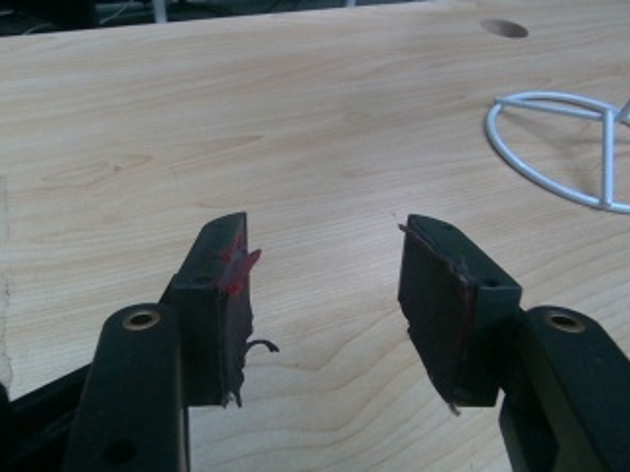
Query: Any idea how far pixel (514, 117) is from pixel (77, 83), in centimeters?
Result: 33.0
Query: Any idea how far pixel (579, 89) is from pixel (119, 128), in centimeters?
Result: 37.8
Query: Any idea how far pixel (34, 319) is from pixel (191, 158), in centimeters?
Result: 12.7
